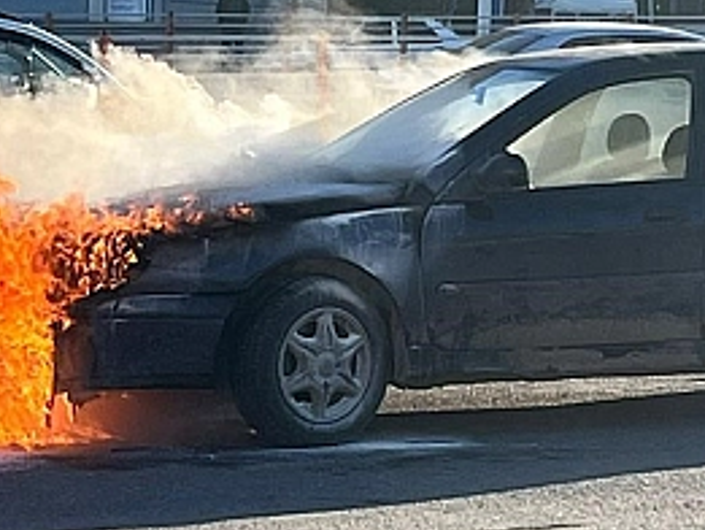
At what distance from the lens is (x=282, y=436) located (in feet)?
30.8

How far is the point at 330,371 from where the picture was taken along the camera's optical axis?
9.43 meters

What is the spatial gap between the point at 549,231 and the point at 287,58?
12328 millimetres

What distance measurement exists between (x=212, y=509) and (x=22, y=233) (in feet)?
4.96

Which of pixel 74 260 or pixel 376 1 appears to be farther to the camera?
pixel 376 1

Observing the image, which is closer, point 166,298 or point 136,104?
point 166,298

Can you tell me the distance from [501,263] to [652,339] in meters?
0.71

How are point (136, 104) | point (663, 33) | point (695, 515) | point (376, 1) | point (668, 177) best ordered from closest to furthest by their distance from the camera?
point (695, 515) → point (668, 177) → point (136, 104) → point (663, 33) → point (376, 1)

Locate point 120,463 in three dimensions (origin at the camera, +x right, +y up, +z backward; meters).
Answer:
(-0.87, -0.74, -9.19)

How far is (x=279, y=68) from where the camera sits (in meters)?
20.3

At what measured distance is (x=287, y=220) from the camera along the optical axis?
9370 mm

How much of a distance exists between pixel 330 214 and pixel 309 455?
0.93 m

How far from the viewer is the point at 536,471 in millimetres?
9039

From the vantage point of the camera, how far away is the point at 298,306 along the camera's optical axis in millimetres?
9319

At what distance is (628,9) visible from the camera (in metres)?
50.9

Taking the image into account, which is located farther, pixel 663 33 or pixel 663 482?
pixel 663 33

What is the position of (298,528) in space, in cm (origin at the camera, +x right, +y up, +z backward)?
(-17, -85, -794)

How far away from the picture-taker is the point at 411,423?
10.2 meters

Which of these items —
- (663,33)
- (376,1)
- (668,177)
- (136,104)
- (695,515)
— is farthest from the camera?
(376,1)

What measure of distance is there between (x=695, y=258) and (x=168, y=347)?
85.7 inches

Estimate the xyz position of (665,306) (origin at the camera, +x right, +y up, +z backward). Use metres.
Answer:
(1.25, -0.17, -9.82)

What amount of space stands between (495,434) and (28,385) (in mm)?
1934

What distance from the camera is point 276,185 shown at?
9.65 metres
